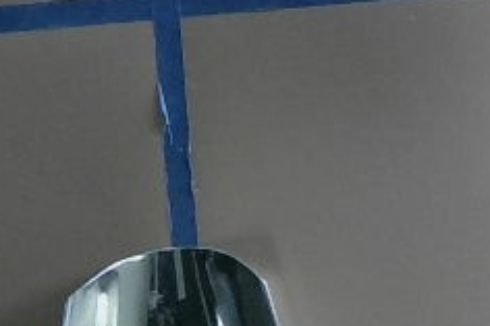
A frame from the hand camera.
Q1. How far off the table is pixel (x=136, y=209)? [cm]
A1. 0.0

